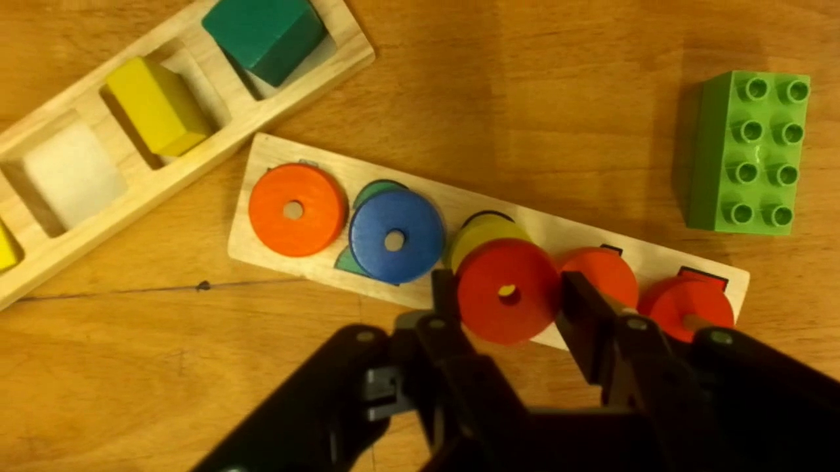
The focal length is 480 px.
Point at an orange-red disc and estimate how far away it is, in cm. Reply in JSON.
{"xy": [508, 279], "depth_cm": 15.8}
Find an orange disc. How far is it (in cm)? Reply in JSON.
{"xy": [298, 230], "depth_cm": 19.3}
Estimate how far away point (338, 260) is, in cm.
20.6
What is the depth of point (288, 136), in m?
0.207
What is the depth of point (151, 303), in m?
0.212
